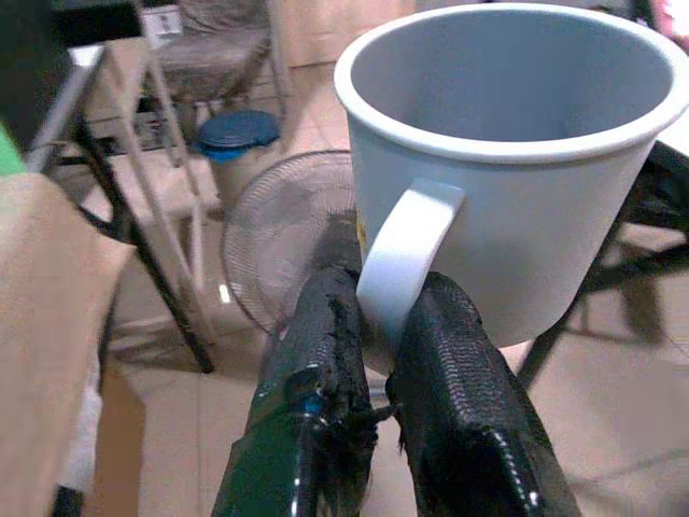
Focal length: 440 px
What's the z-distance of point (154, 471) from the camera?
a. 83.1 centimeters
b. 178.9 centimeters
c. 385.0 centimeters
a.
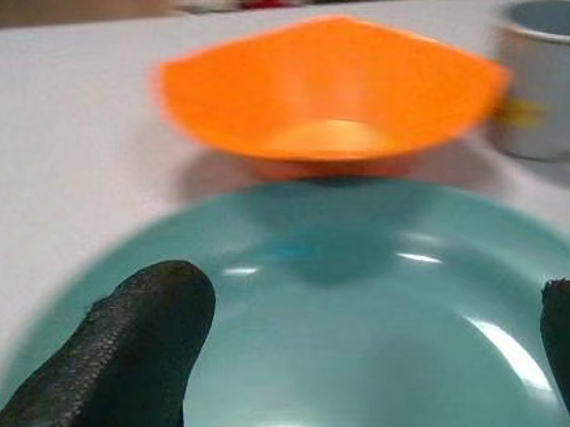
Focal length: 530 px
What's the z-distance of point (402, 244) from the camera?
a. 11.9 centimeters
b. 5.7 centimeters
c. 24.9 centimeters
c.
